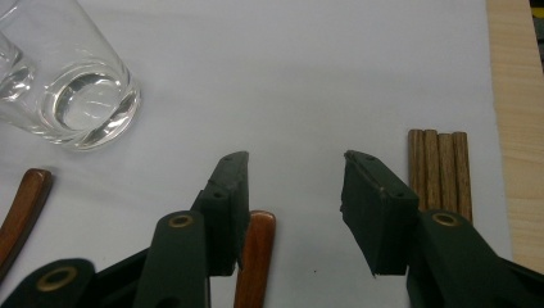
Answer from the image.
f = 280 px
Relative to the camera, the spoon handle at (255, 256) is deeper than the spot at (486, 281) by 86 millimeters.
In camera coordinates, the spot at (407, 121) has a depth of 161 millimeters.
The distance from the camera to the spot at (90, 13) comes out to 224 millimeters.
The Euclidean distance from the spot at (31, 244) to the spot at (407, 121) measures 223 millimeters.
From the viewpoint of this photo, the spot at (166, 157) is 167 millimeters away.
